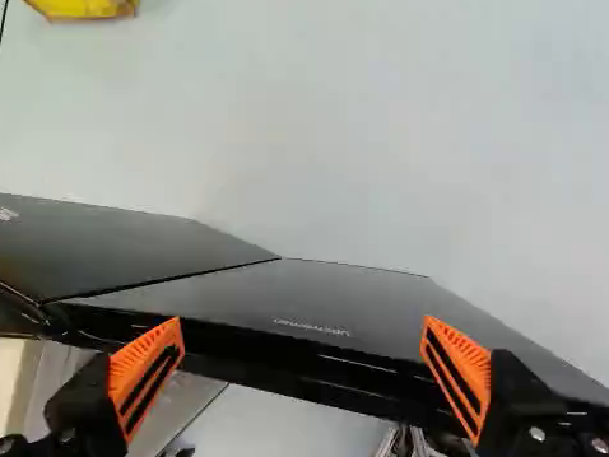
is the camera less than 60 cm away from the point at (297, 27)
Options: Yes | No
No
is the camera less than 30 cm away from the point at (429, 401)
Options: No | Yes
Yes
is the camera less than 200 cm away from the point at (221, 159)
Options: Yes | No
Yes
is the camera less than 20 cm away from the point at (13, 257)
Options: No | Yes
No
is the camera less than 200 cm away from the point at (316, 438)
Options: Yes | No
Yes
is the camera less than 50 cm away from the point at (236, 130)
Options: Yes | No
No
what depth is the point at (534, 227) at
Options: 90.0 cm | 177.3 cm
90.0 cm
